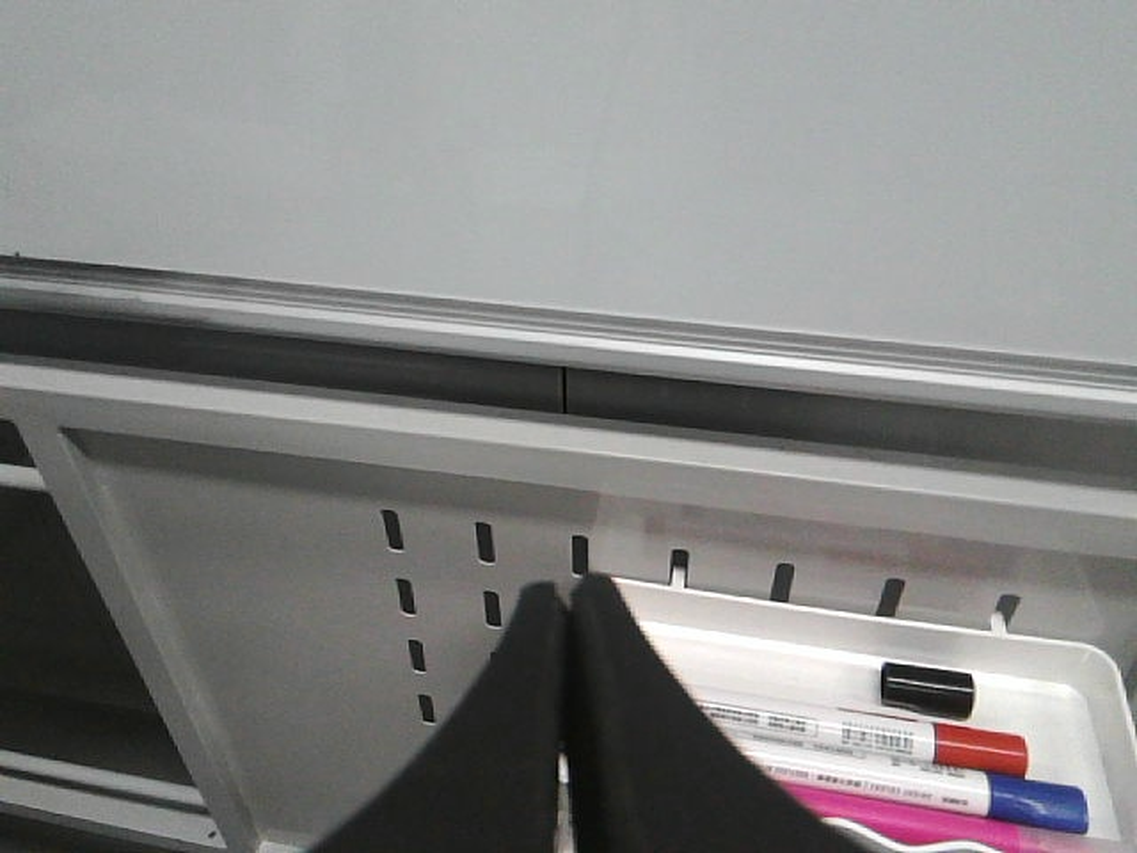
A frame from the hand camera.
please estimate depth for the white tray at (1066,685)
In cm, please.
~32.3 centimeters.

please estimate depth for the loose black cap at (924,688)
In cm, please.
~32.6 centimeters.

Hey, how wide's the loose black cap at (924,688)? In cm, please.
~1.6 centimeters.

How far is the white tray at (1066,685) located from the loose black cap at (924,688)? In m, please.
~0.051 meters.

